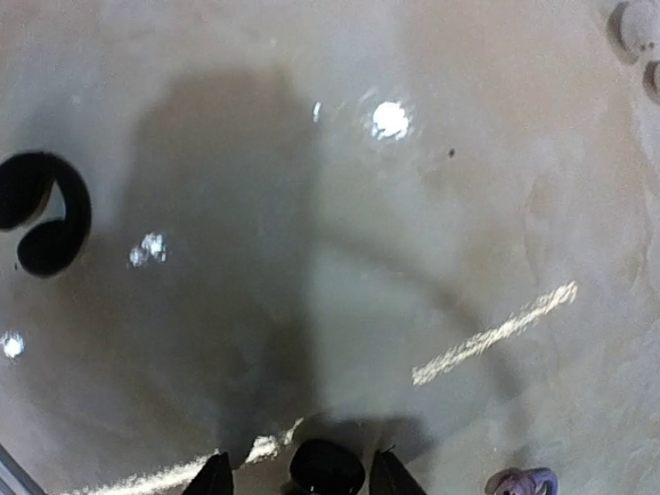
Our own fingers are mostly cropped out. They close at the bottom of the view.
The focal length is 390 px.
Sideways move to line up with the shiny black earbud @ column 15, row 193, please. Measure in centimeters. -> Left by 6.0cm
